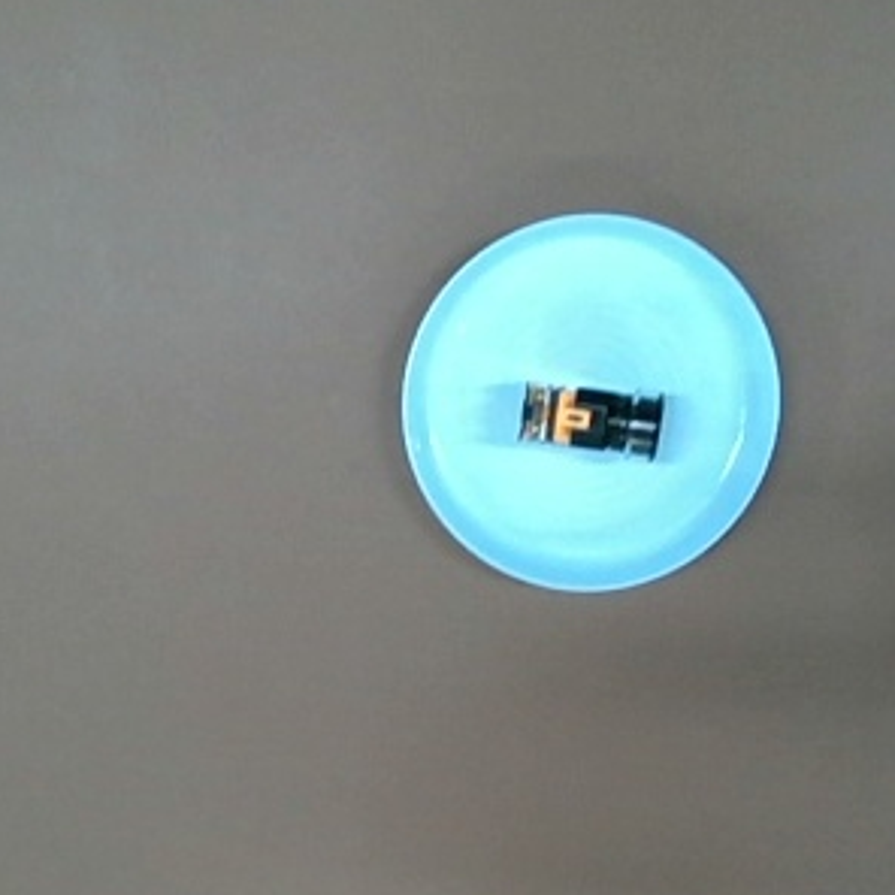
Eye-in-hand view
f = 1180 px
Width of the blue plate please. [m] Leave out the unit.
0.187
What's the range from the camera to the blue plate (m)? Leave out the unit.
0.583
